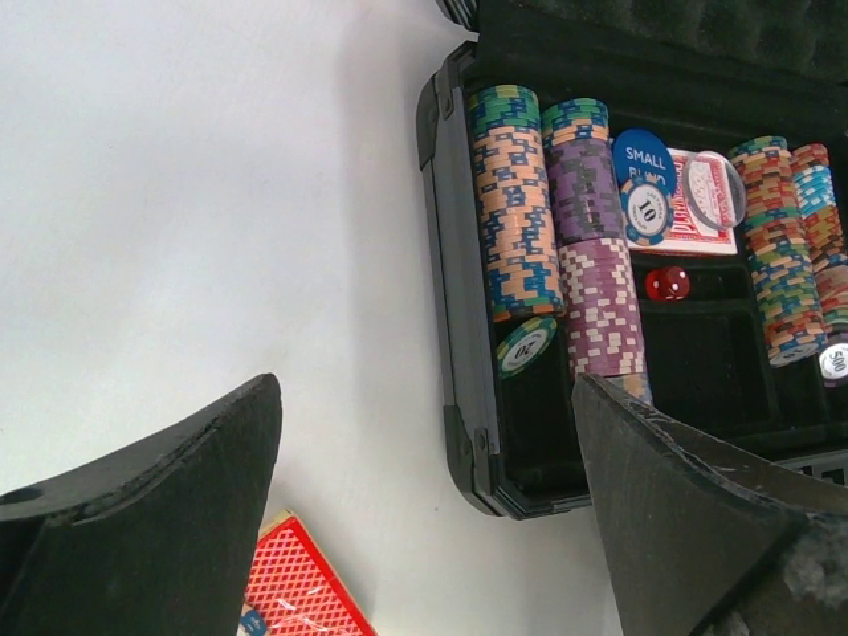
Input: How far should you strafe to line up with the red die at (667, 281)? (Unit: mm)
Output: About 134 millimetres right.
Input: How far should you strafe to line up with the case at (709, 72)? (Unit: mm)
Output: About 157 millimetres right.
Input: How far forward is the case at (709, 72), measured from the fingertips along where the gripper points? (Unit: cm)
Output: The case at (709, 72) is 22.7 centimetres ahead.
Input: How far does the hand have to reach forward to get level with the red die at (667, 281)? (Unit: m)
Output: Close to 0.139 metres.
